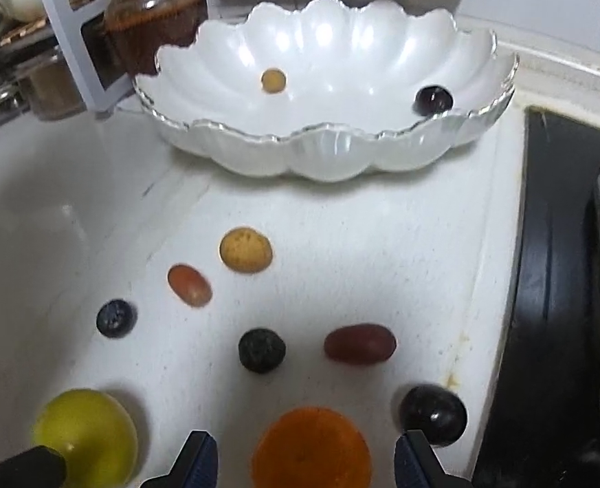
Query: What's the length of the vector from the spot at (497, 184) to the spot at (467, 460) in mm? Just the number.
Result: 190
Query: Please estimate how far the spot at (166, 143) lies from the spot at (174, 27). Give it in mm. Just the number.
Result: 116
Query: Has the spot at (583, 380) got more than 92 mm of space between it and the camera? (Y/N)
Result: Y.
